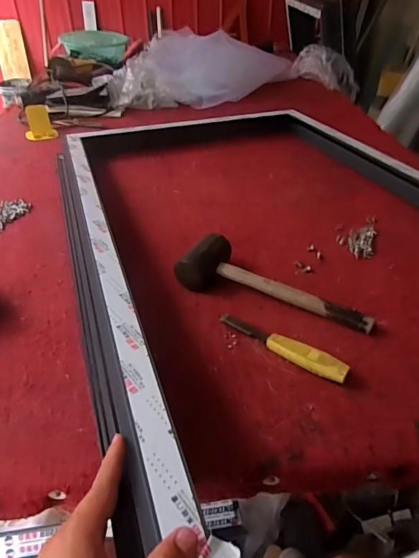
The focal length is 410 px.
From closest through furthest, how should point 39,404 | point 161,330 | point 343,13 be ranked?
1. point 39,404
2. point 161,330
3. point 343,13

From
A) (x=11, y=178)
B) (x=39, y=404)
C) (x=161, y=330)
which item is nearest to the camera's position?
(x=39, y=404)

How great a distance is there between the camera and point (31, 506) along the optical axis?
0.435 metres

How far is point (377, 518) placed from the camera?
1.099 m

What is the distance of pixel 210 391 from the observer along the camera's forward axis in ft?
1.666

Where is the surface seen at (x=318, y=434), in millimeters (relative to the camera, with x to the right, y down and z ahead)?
(126, 179, 470)

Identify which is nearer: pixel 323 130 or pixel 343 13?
pixel 323 130

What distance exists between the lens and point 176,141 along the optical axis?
114.7 centimetres

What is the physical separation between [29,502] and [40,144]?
1076mm

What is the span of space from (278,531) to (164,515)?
898 millimetres

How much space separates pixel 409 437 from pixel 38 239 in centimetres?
69.7

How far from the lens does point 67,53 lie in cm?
183.4

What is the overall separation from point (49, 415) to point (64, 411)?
0.018m

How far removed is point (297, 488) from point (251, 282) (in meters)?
0.301

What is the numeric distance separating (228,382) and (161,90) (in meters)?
1.266

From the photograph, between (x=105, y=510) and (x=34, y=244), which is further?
(x=34, y=244)

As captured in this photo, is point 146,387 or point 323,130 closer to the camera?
point 146,387

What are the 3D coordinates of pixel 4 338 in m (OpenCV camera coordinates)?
(-0.294, 0.086, 0.587)

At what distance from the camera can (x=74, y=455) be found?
45.3 centimetres

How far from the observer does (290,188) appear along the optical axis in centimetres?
97.0

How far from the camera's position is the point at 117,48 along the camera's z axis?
1.883m

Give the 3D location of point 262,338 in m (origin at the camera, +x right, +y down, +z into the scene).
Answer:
(0.076, 0.084, 0.582)

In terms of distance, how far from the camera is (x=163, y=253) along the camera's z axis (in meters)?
0.732
